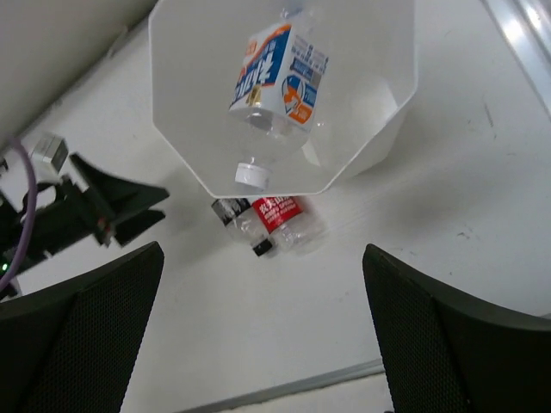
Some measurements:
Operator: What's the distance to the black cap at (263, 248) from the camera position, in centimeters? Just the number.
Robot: 53.4
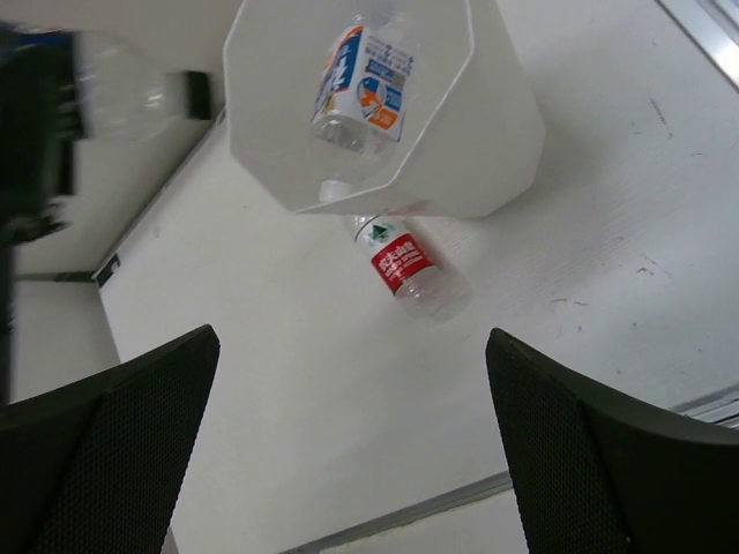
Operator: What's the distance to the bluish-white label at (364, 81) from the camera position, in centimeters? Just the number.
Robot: 33.0
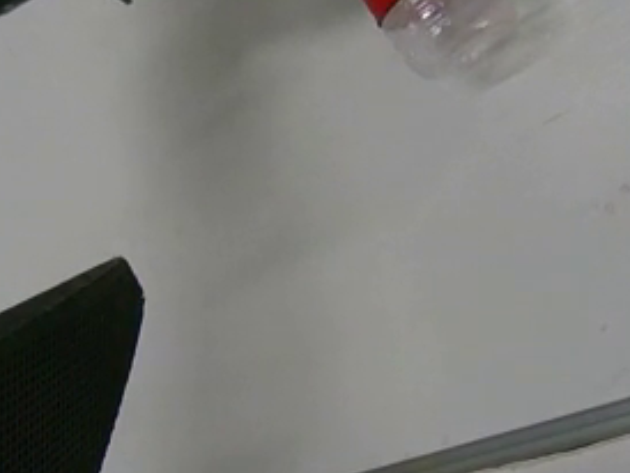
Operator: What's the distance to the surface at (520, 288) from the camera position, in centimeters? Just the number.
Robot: 50.2
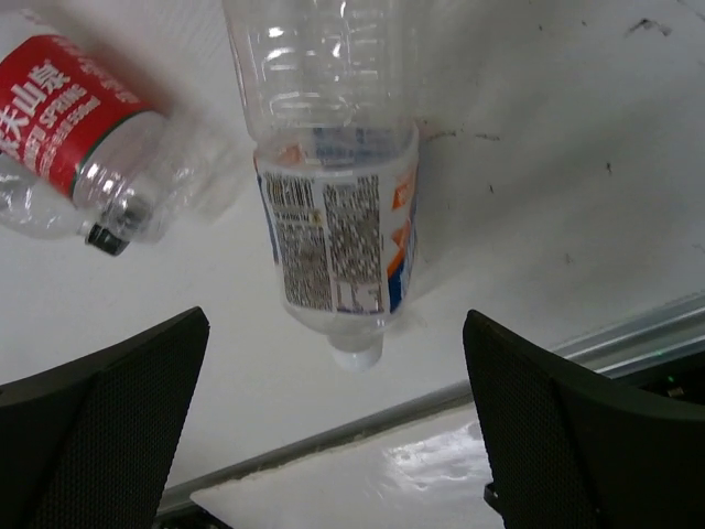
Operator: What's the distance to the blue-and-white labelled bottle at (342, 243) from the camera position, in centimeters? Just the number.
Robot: 17.5
